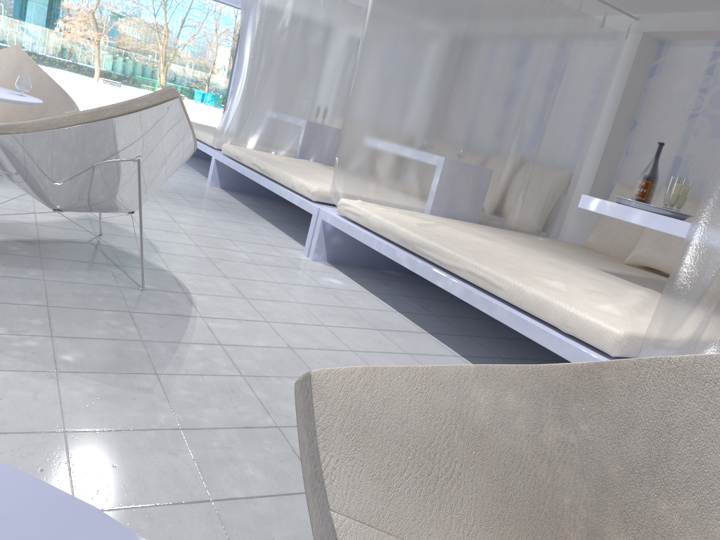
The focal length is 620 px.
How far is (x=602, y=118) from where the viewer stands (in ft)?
14.5

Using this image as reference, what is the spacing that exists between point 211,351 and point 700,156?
11.4ft

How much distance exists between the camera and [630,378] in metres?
0.92

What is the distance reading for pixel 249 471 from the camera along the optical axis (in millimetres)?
1373

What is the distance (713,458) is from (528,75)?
354 cm

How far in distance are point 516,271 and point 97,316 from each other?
5.05 ft

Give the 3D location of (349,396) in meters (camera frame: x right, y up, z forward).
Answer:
(-0.01, -0.16, 0.79)

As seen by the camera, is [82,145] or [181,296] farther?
[181,296]

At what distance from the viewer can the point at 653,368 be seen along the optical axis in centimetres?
91

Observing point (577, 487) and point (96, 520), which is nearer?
point (96, 520)

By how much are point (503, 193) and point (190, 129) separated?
2.40 metres

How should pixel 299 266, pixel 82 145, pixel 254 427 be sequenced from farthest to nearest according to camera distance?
pixel 299 266
pixel 82 145
pixel 254 427

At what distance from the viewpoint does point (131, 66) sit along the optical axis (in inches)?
357

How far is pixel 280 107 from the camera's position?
5.56 meters

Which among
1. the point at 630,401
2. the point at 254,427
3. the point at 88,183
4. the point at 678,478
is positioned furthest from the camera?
the point at 88,183

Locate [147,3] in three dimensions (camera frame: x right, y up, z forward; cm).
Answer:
(-304, 381, 891)

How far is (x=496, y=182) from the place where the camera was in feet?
13.7

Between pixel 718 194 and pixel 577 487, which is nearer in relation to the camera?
pixel 577 487

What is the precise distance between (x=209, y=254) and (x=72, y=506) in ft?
9.35

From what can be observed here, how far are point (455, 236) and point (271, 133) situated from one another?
3.04m

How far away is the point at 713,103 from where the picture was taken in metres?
3.95

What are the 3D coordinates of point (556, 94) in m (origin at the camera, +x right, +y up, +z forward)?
(1.30, 1.16, 4.13)

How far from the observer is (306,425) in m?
0.76
